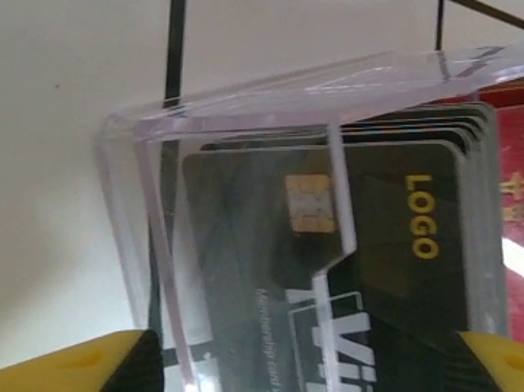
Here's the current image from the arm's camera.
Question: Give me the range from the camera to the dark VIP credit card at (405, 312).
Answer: 10.0 cm

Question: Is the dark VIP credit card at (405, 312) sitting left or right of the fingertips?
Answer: right

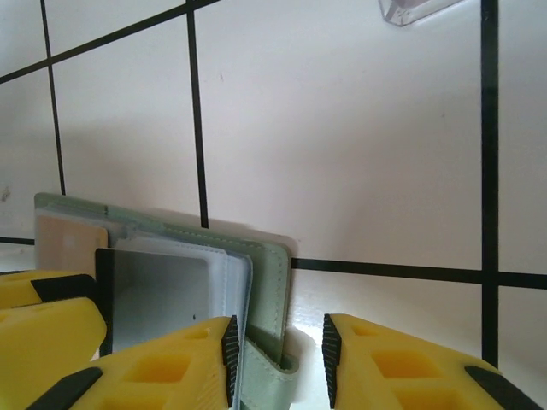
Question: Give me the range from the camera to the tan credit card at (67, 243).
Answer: 17.6 cm

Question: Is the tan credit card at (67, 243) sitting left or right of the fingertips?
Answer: left

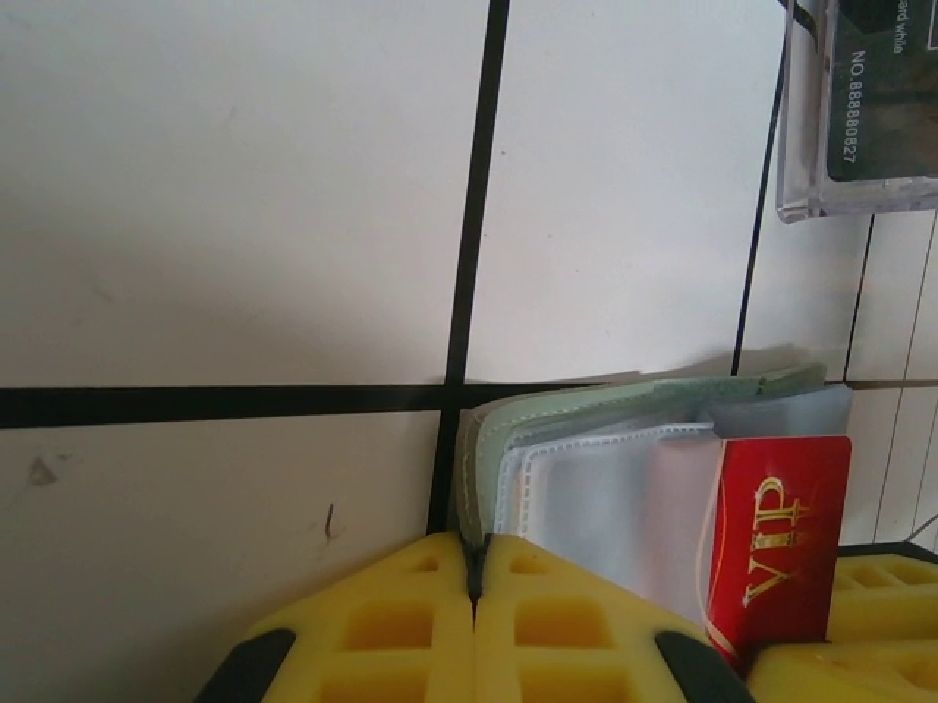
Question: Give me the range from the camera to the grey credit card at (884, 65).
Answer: 14.6 cm

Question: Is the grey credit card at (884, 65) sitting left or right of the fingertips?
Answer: right

